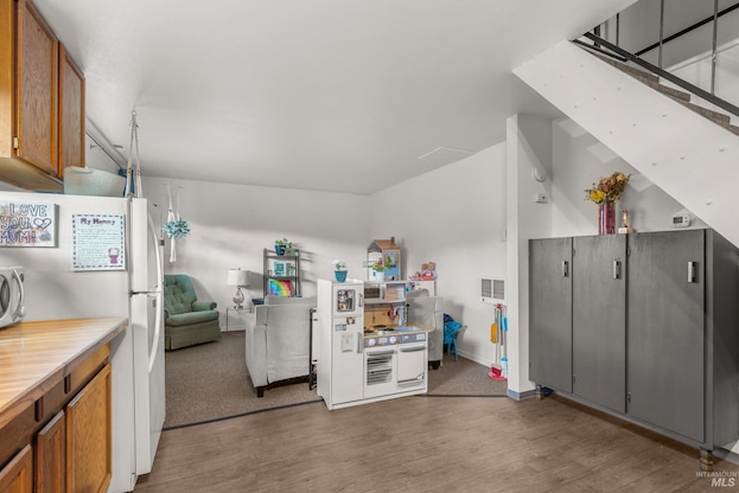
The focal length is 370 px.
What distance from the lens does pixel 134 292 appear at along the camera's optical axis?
2.21 meters

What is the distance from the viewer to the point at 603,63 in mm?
2204

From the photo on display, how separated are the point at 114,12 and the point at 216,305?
4.68 meters

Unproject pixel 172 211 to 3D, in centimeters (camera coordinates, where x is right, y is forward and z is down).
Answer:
(-315, 598, -56)

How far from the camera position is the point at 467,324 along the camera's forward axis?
16.1 ft

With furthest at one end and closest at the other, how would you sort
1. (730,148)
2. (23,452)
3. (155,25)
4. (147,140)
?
(147,140)
(155,25)
(730,148)
(23,452)

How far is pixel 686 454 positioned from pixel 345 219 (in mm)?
6131

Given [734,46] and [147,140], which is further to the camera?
[147,140]

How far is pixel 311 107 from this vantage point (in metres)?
3.33

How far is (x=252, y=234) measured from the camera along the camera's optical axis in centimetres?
688

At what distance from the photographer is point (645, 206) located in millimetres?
2935

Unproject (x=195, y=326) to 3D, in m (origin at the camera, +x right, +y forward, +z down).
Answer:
(-2.51, 5.38, 1.16)

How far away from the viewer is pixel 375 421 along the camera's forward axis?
3025mm

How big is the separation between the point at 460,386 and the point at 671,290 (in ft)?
6.79

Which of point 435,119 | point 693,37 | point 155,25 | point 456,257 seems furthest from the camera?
point 456,257

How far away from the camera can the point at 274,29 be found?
2185mm

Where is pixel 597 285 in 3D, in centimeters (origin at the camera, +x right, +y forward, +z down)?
(180, 291, 30)

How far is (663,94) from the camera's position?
2.00 metres

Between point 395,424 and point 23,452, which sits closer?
point 23,452

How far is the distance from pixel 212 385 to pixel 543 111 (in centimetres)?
424

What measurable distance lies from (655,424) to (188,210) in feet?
22.0

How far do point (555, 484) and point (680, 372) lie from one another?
3.63 feet

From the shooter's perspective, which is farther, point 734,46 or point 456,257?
point 456,257
